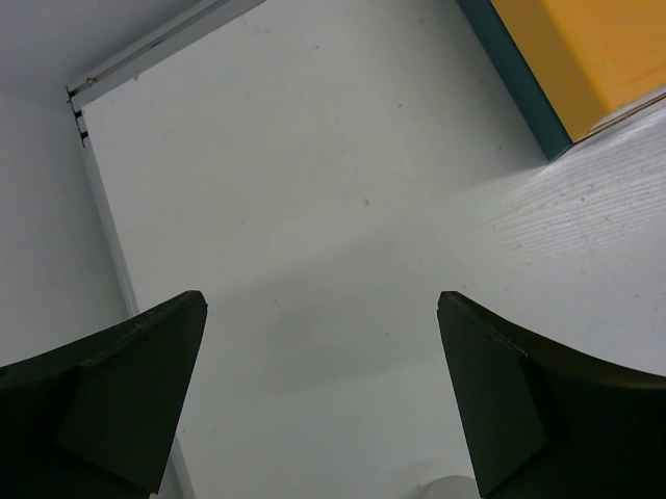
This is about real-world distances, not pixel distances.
Input: Based on this photo, what's the distance between the spot at pixel (323, 239) and the spot at pixel (626, 109)?
Output: Around 26.8 centimeters, point to point.
Input: Is the spot at pixel (469, 399) or is the spot at pixel (329, 418) the farther one from the camera?
Output: The farther one is the spot at pixel (329, 418).
Input: What's the length of the vector from the spot at pixel (276, 218) to the spot at pixel (198, 467)?
Output: The distance is about 30.3 centimeters.
